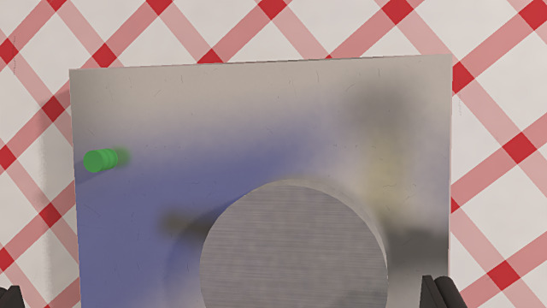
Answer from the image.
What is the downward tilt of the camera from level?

77°

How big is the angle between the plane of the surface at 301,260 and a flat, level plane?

0°

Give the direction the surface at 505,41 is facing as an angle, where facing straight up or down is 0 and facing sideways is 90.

0°

